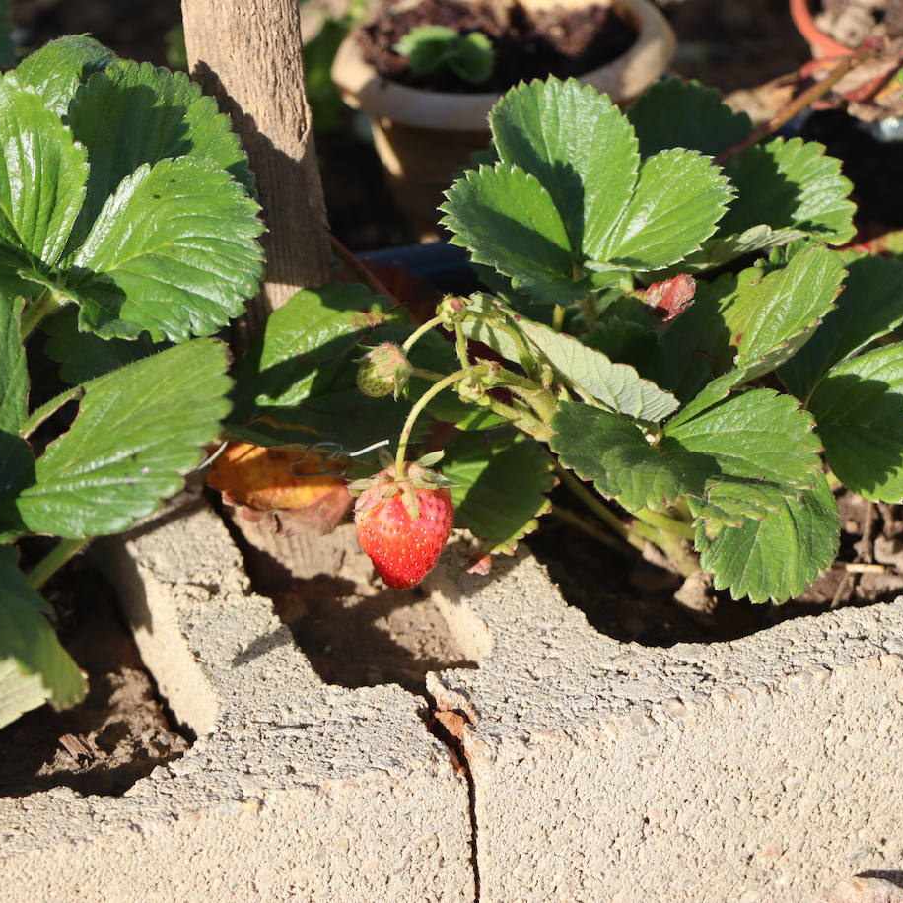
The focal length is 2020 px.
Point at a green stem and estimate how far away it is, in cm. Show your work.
Position in the image: (414, 419)
Opposite edges: (393, 471), (457, 370)
Apparent size = √((457 − 393)² + (471 − 370)²) = 120 px
True size ≈ 3.3 cm
Distance from the camera = focal length × true size / apparent size = 2020 × 3.3 / 120 = 55.5 cm
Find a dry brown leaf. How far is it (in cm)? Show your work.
Position in the image: (282, 486)
Opposite edges: (211, 466), (350, 505)
Apparent size = √((350 − 211)² + (505 − 466)²) = 144 px
True size ≈ 4.6 cm
Distance from the camera = focal length × true size / apparent size = 2020 × 4.6 / 144 = 64.5 cm
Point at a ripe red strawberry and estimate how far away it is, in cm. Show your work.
Position in the image: (403, 522)
Opposite edges: (399, 588), (408, 464)
Apparent size = √((408 − 399)² + (588 − 464)²) = 124 px
True size ≈ 3.4 cm
Distance from the camera = focal length × true size / apparent size = 2020 × 3.4 / 124 = 55.4 cm
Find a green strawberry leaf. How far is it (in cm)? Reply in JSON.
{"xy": [38, 199], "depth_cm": 57.3}
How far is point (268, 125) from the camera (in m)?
0.625
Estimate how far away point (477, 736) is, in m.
0.563
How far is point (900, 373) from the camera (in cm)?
60.9
